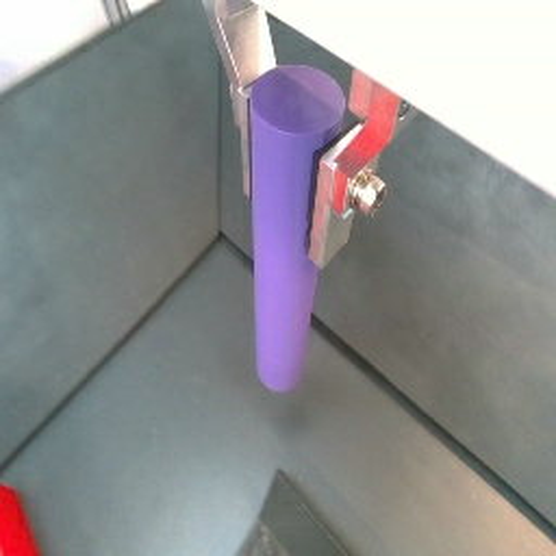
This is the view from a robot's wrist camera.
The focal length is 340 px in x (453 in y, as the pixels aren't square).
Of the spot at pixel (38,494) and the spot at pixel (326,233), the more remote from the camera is the spot at pixel (38,494).
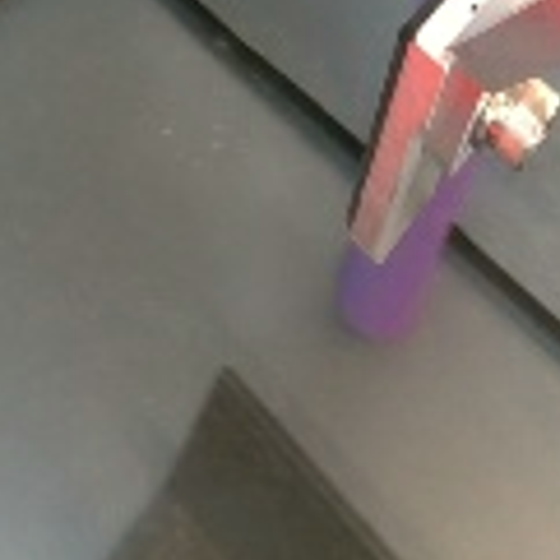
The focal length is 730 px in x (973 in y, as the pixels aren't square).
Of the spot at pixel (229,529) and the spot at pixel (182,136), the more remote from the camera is the spot at pixel (182,136).
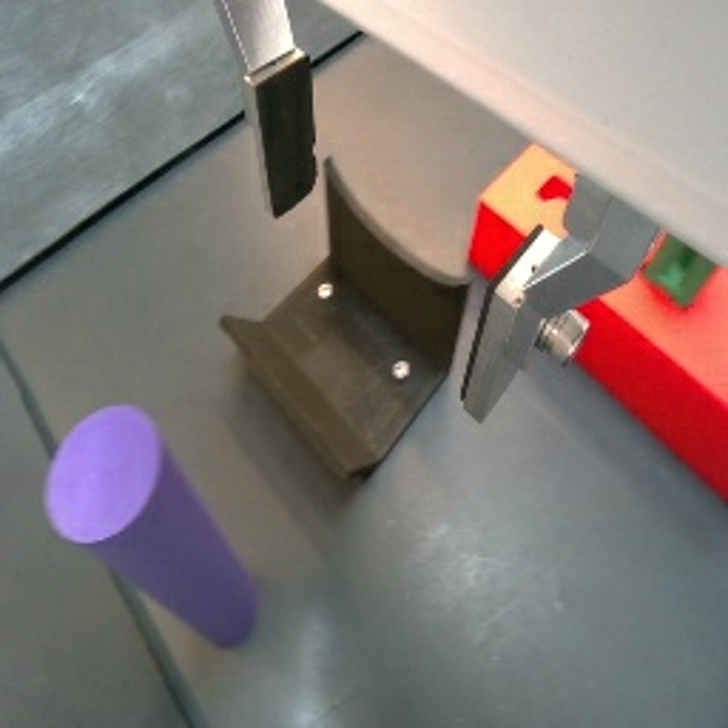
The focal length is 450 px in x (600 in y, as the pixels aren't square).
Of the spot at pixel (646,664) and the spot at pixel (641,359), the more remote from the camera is the spot at pixel (641,359).
